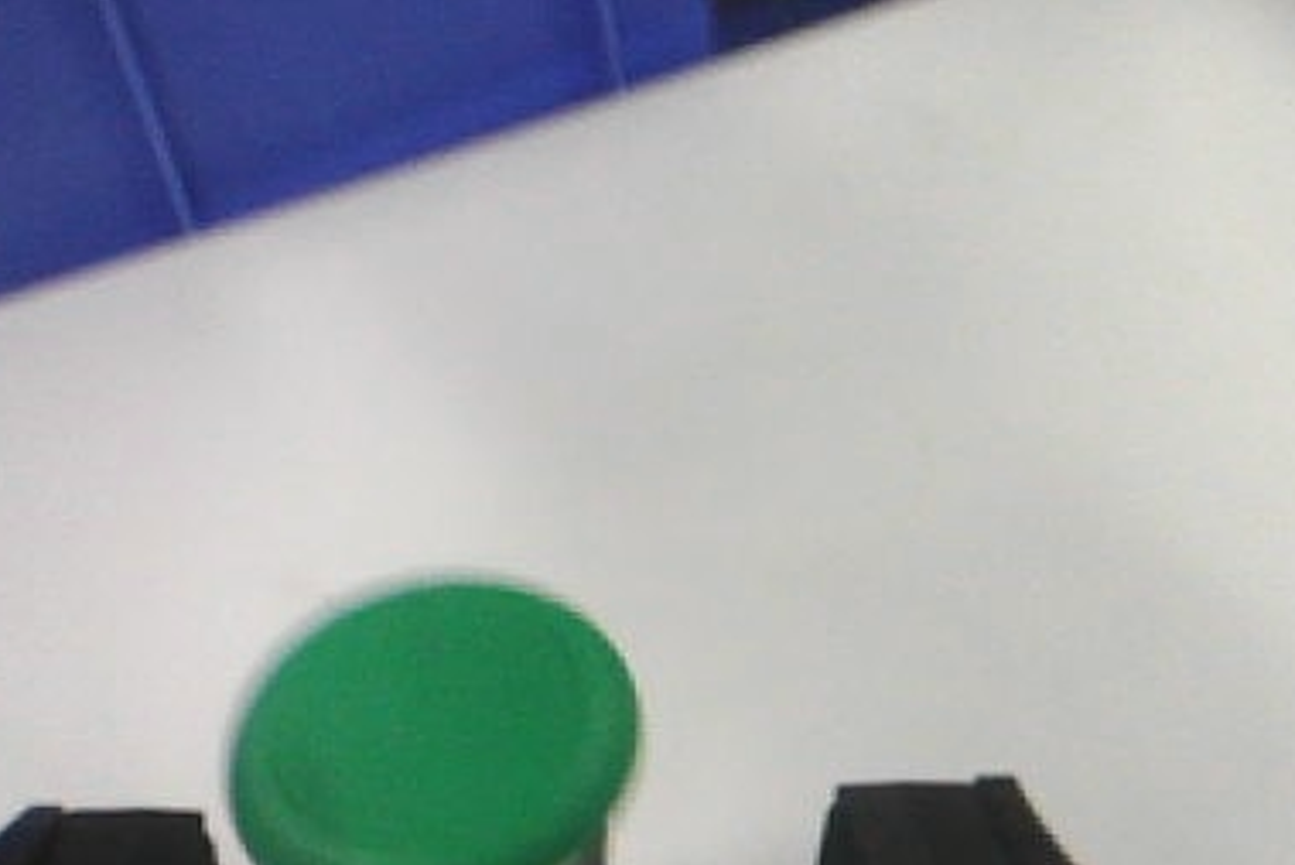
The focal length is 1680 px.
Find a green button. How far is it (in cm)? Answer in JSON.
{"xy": [435, 750], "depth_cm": 15.4}
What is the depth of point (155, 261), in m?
0.34
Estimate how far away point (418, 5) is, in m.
0.35
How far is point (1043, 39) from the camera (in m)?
0.35
